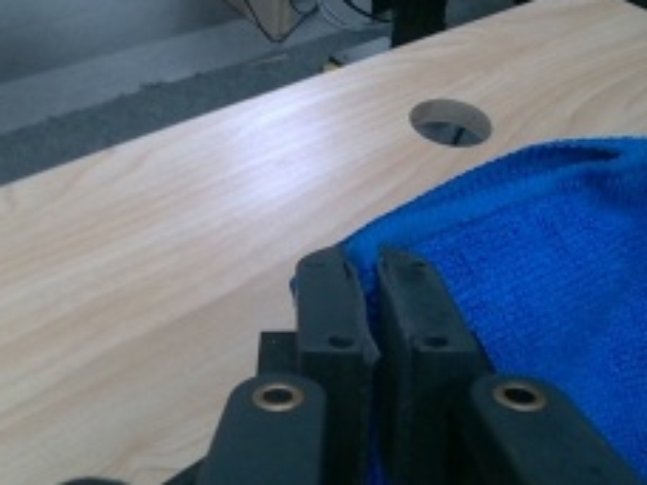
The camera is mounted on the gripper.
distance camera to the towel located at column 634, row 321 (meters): 0.14
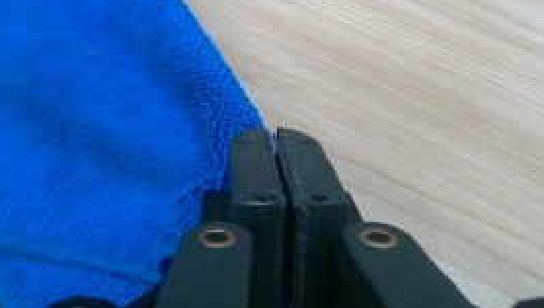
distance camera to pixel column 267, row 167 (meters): 0.09
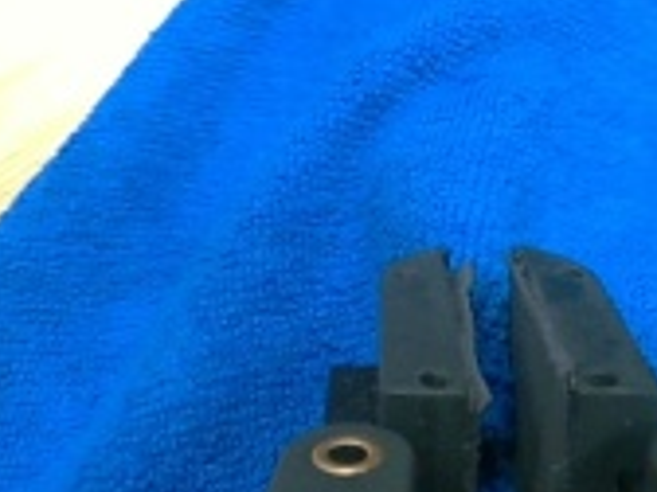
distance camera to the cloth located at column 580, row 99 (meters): 0.17
